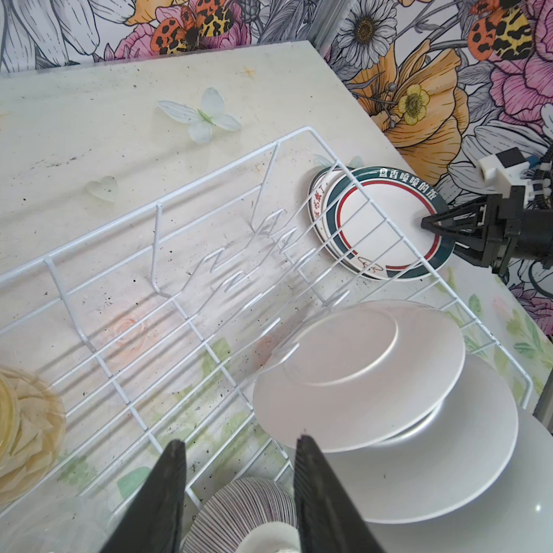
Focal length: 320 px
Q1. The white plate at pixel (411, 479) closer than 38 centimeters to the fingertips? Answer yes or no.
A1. yes

